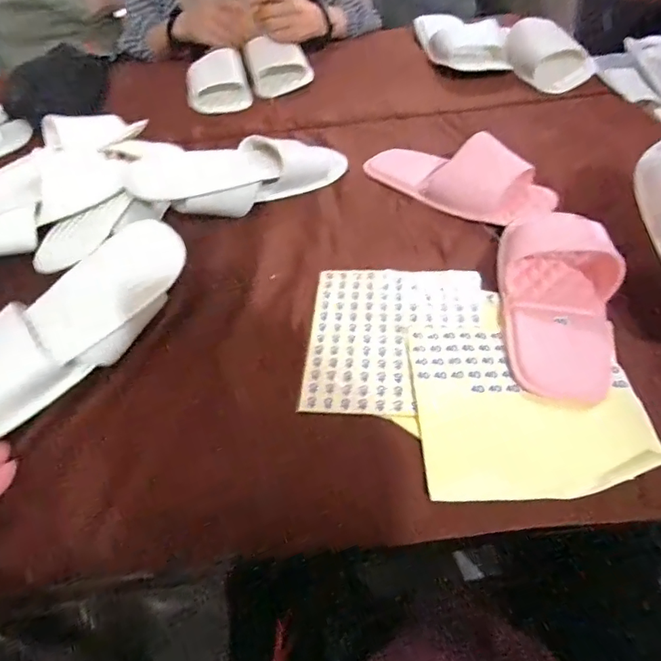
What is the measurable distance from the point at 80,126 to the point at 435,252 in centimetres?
48.2

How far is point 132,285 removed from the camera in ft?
1.408

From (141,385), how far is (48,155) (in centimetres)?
34.6

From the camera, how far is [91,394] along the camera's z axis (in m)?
0.410

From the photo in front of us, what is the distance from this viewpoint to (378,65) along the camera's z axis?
2.874 ft

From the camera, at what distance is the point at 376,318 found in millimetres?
454

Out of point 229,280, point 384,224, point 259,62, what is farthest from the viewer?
point 259,62

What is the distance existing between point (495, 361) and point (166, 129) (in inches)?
27.05

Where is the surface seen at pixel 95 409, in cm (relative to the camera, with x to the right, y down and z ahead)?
(-20.0, 6.7, 40.9)

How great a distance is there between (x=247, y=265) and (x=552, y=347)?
313 mm

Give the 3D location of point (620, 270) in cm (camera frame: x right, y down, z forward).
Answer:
(25.6, -5.3, 42.4)

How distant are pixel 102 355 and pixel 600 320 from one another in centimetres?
43.2

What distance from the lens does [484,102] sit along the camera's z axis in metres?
0.775

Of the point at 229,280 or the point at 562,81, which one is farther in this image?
the point at 562,81

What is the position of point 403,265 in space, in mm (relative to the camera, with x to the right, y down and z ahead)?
(79, -71, 519)

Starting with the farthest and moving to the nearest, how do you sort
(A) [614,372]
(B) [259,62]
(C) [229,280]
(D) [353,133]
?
(B) [259,62], (D) [353,133], (C) [229,280], (A) [614,372]

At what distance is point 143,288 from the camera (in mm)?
429

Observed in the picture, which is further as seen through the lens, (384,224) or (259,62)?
(259,62)

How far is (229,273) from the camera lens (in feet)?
1.671

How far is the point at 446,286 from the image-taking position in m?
0.474

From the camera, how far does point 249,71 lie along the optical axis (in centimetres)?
84.5

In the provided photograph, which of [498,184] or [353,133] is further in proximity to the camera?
[353,133]

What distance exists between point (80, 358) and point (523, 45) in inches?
32.51
